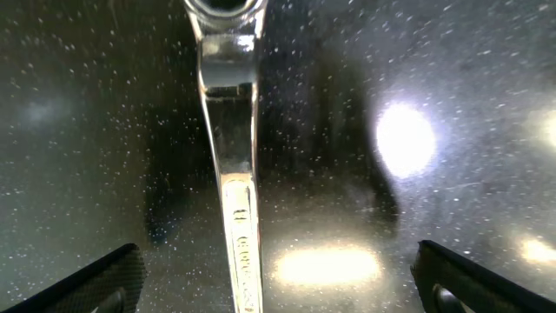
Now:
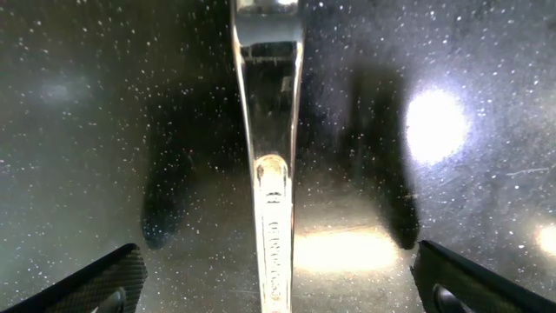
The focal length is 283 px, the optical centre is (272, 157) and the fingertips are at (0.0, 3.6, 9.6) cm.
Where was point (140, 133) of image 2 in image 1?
[120, 159]
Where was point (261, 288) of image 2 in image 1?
[234, 300]
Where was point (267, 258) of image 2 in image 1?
[239, 271]
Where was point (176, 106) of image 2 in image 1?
[153, 135]
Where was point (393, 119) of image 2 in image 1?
[344, 143]
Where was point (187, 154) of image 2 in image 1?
[164, 177]
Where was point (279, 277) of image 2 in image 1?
[250, 289]
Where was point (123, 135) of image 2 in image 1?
[105, 161]
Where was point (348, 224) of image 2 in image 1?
[313, 237]
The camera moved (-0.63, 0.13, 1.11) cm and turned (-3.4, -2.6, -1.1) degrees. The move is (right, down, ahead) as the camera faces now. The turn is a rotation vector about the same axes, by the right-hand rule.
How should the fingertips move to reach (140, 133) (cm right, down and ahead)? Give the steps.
Same point in image 1: (120, 159)
Lens distortion: small
Corrected for the turn = (120, 159) rotated by (3.4, 2.6, 1.1) degrees = (136, 140)
Parallax in y = 140 - 133 = 7 px, too small to triangulate
Estimated depth ≈ 8.3 cm
Right of the camera = (x - centre x) · depth / focal length = (140 - 272) · 8.3 / 283 = -3.9 cm
Down from the camera = (y - centre y) · depth / focal length = (133 - 157) · 8.3 / 283 = -0.7 cm
From the fingertips = (right, down, depth) - fingertips = (-3.9, -0.7, 8.3) - (0.0, 3.6, 9.6) = (-3.9, -4.3, -1.3) cm
Would the fingertips close on that exact spot? no
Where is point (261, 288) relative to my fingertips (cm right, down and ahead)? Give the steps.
Same point in image 1: (234, 300)
Lens distortion: small
Corrected for the turn = (234, 300) rotated by (3.4, 2.6, 1.1) degrees = (245, 278)
Parallax in x = 245 - 261 = -16 px
Pixels from centre = 245 - 272 = -27 px
Depth = (focal length · move right - pixels from centre · move ahead) / parallax = (283 · (-0.63) - (-27) · 1.11) / (-16) = (-178.29 - (-29.97)) / (-16) = -148.32 / (-16) = 9.3 cm
Right of the camera = (x - centre x) · depth / focal length = (261 - 272) · 9.3 / 283 = -0.4 cm
Down from the camera = (y - centre y) · depth / focal length = (288 - 157) · 9.3 / 283 = 4.3 cm
From the fingertips = (right, down, depth) - fingertips = (-0.4, 4.3, 9.3) - (0.0, 3.6, 9.6) = (-0.4, 0.7, -0.3) cm
Would the fingertips close on that exact spot? yes
